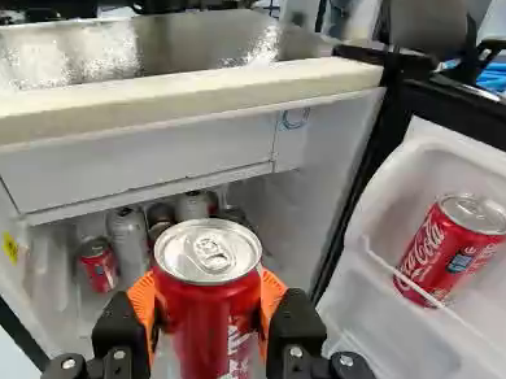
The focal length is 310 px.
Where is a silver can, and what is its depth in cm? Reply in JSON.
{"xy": [193, 204], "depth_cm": 53.9}
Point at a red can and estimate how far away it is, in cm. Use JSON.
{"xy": [96, 256], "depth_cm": 51.1}
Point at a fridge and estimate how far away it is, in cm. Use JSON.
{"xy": [335, 162], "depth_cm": 38.3}
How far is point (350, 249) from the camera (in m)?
0.333
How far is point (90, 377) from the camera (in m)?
0.122
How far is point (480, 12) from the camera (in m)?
2.430
